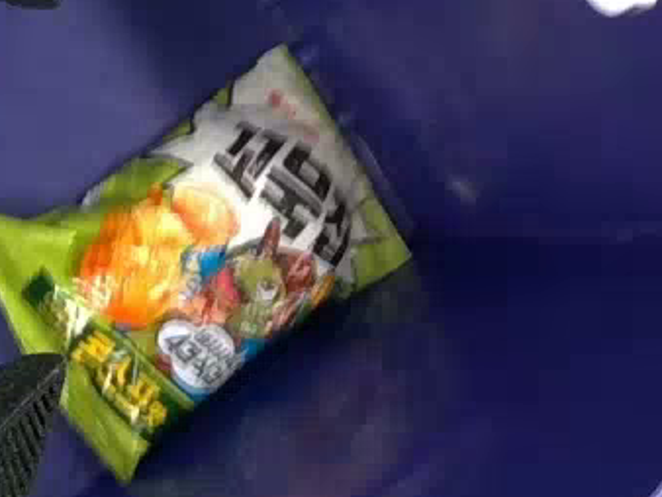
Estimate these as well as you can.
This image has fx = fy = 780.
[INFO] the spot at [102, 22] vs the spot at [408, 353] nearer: the spot at [408, 353]
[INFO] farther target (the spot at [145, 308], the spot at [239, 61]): the spot at [239, 61]
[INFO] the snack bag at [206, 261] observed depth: 18.1 inches
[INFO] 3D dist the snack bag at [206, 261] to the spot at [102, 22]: 6.6 inches
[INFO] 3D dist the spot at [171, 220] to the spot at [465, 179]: 6.9 inches
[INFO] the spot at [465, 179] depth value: 18.3 inches
